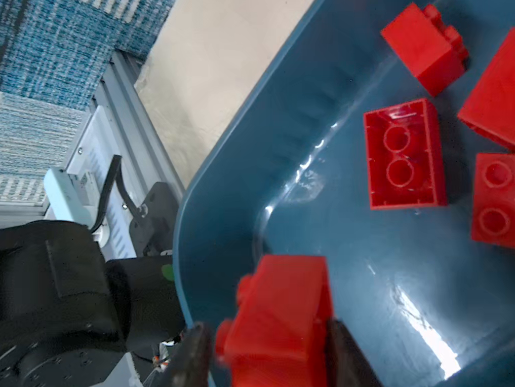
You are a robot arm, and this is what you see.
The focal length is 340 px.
Operator: How far is the red brick @ (282, 350) from the end effector fingertips? A rough figure will do. Say it as you would aloud.
Robot: two centimetres
